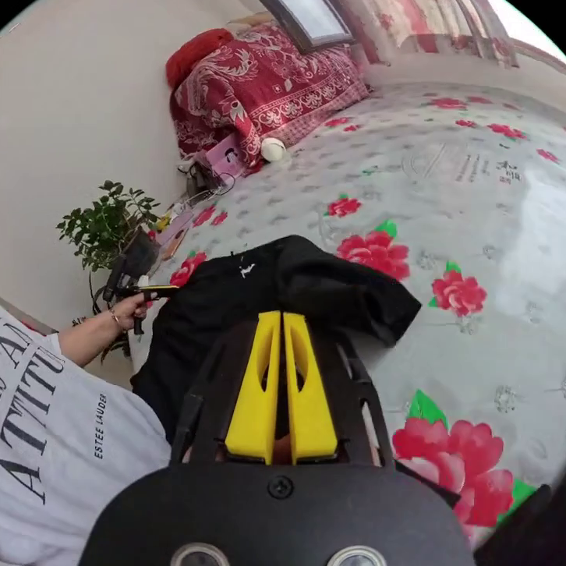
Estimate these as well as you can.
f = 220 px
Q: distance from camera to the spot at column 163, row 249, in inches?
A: 38.9
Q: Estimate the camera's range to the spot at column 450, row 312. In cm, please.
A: 27.4
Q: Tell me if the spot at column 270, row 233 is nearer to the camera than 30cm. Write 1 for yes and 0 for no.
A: 0
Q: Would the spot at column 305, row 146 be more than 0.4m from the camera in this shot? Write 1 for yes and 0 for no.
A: 1
